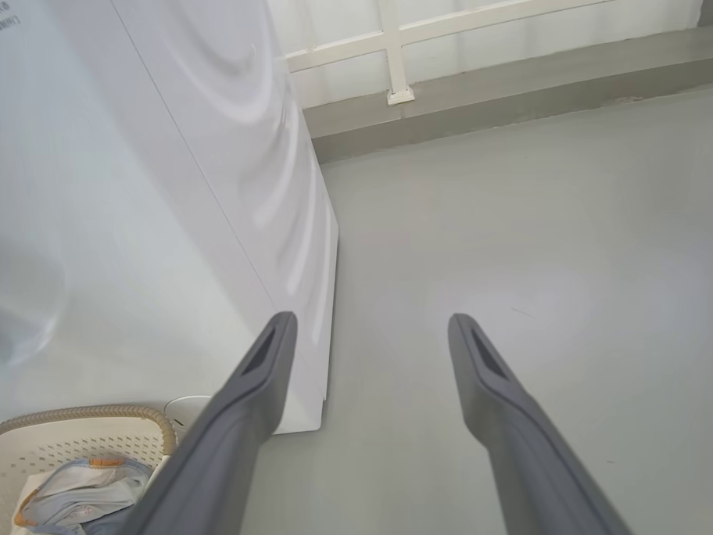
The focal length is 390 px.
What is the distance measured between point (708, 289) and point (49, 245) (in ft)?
2.411

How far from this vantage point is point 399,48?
39.52 inches

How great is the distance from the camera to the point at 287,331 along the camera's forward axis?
0.323 feet

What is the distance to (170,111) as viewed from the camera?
261 millimetres

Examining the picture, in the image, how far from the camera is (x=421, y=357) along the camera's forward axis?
53.1 centimetres

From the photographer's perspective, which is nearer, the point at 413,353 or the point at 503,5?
the point at 413,353

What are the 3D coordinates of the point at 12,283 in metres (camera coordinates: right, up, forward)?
(-0.294, -0.013, 0.321)

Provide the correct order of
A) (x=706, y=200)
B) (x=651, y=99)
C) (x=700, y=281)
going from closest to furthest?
(x=700, y=281), (x=706, y=200), (x=651, y=99)

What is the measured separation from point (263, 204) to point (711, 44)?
1.202 m

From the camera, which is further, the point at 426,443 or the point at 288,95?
the point at 288,95

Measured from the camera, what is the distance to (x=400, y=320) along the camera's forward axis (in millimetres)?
593

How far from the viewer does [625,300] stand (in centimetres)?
51.9

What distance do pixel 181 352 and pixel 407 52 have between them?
107.9 cm

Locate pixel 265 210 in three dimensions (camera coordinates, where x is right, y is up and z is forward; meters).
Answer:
(-0.095, 0.058, 0.403)

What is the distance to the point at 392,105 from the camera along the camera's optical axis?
1.074 m

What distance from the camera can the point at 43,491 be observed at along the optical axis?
0.396m

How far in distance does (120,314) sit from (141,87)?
17.9 cm

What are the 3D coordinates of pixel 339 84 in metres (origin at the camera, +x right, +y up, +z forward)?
(-0.050, 0.526, 1.137)

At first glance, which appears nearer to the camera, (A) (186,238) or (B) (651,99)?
(A) (186,238)

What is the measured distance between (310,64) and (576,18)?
2.409 ft

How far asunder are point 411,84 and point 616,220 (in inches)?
29.55

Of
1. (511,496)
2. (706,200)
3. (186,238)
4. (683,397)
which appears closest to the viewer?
(511,496)

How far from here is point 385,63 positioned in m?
1.092
